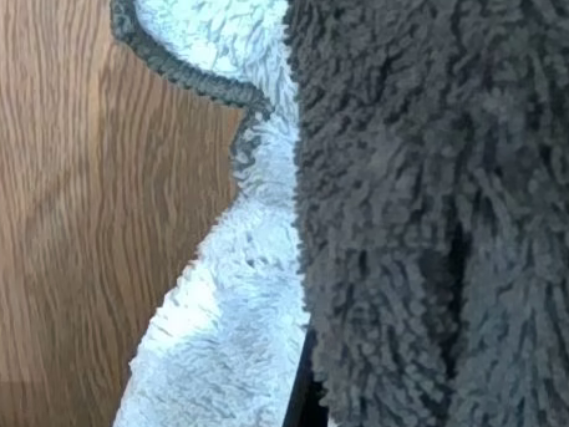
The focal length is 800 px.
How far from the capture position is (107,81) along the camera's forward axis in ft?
1.358

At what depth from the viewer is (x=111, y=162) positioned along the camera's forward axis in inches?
16.94

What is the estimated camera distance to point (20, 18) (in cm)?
41.2

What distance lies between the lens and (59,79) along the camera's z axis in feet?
1.374

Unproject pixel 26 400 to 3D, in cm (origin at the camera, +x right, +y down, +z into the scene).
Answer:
(-15.6, 11.5, 49.6)

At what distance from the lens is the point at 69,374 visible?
1.583 feet

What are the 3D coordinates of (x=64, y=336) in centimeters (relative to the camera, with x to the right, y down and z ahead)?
(-12.7, 7.3, 47.4)

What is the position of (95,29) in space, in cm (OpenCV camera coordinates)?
(-9.1, -8.9, 40.6)

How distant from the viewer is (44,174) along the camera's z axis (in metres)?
0.440

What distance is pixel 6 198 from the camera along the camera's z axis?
17.71 inches

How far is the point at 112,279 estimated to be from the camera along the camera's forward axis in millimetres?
454

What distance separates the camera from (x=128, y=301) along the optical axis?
45.7 centimetres
